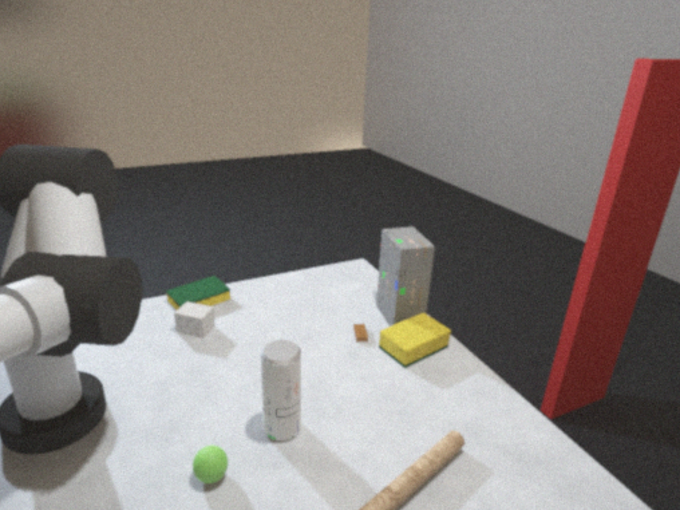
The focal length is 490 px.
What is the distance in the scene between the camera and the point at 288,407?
648mm

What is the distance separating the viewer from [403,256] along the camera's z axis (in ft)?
2.787

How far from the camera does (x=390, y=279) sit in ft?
2.968

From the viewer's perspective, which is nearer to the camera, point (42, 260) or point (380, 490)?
point (42, 260)

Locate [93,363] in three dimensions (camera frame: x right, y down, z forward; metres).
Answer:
(-0.403, 0.177, 0.803)

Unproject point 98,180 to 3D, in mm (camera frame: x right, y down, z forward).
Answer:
(-324, -101, 654)

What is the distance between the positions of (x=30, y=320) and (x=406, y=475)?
451mm

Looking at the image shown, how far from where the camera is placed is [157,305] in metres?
0.965

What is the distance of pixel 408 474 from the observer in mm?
603

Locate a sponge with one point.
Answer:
(200, 293)

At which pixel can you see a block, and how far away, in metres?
[194,320], 0.862 metres

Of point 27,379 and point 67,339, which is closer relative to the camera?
point 67,339

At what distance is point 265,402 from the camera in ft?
2.134

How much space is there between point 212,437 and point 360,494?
0.217 m

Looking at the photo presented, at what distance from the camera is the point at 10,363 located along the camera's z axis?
607 mm

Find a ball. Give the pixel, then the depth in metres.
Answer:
(210, 463), 0.591 metres

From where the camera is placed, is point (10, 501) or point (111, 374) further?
point (111, 374)

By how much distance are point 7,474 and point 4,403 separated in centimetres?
10.1

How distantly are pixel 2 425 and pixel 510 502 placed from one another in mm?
648

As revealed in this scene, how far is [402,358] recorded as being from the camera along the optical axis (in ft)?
2.688
